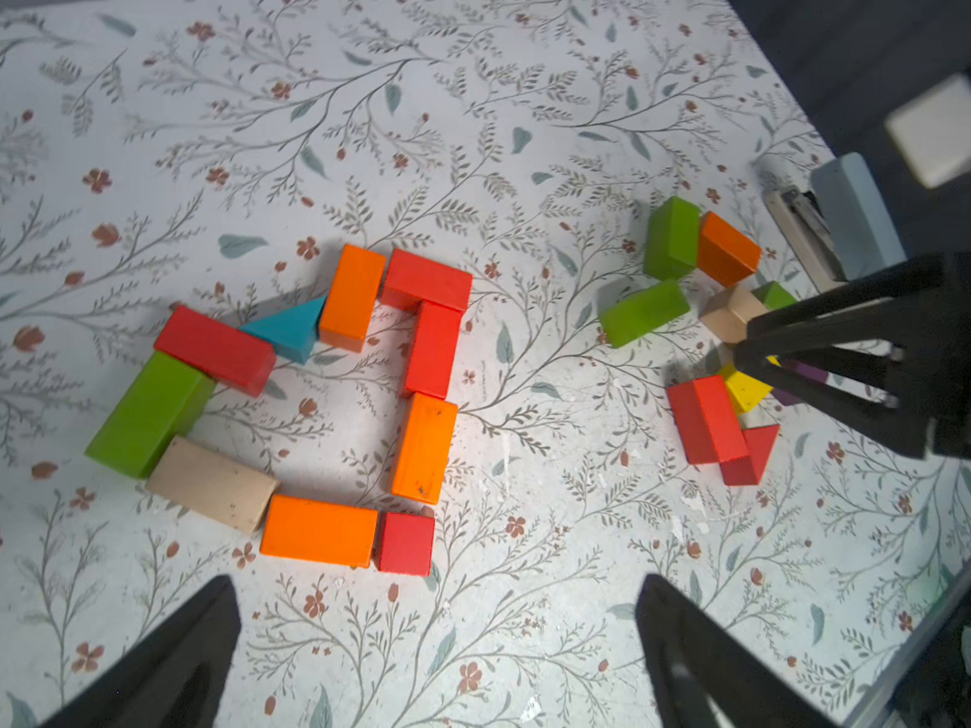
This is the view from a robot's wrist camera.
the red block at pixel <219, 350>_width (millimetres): 28
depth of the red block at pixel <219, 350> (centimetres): 23.8
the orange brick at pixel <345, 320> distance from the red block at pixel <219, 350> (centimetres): 7.4
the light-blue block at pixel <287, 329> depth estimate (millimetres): 250
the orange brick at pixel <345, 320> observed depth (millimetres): 260
